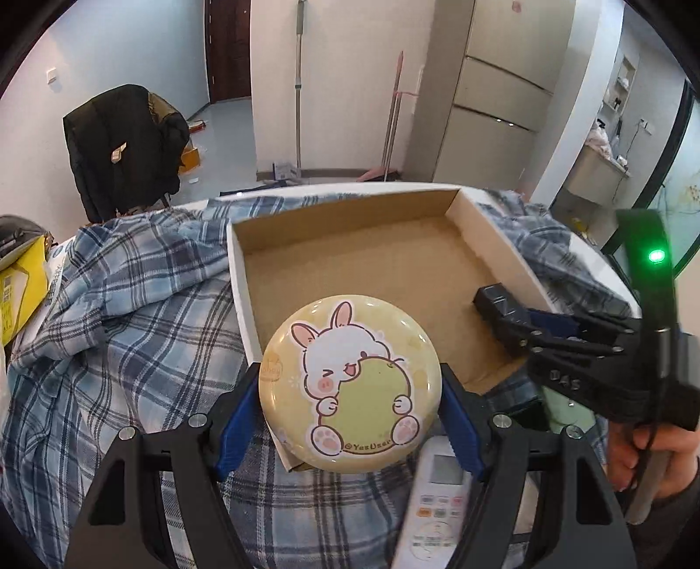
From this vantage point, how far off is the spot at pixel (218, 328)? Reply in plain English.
19.3 cm.

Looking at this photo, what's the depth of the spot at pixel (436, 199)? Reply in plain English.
I'd estimate 26.1 cm.

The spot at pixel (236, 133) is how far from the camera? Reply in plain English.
Depth: 207.6 cm.

